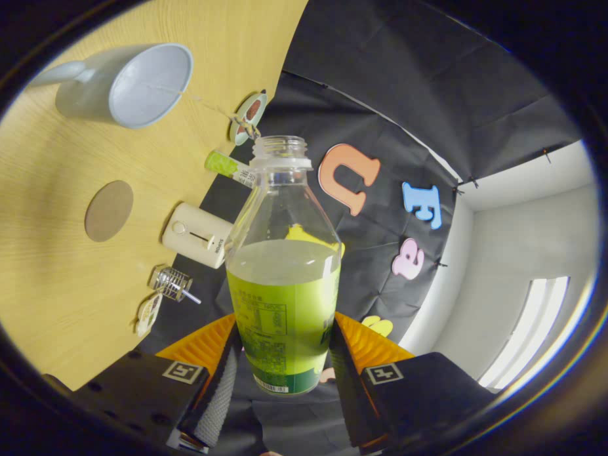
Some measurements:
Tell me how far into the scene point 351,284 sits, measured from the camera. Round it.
96 cm.

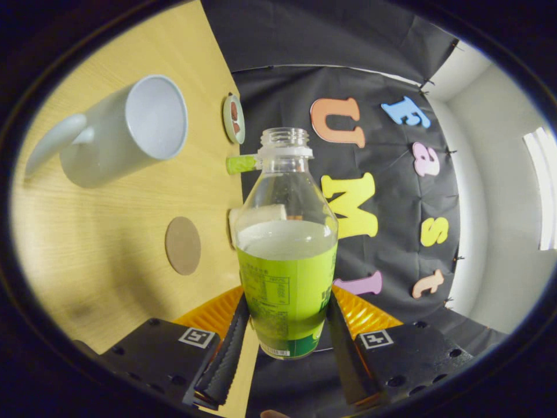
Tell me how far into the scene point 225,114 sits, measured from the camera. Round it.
56 cm.

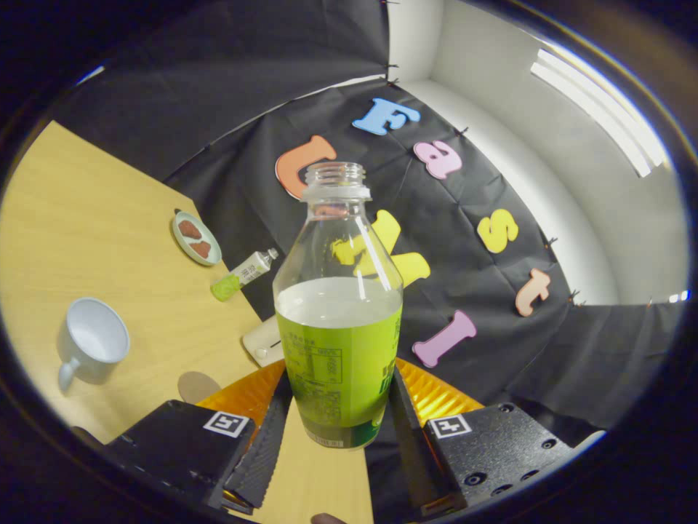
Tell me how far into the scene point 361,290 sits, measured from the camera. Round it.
9 cm.

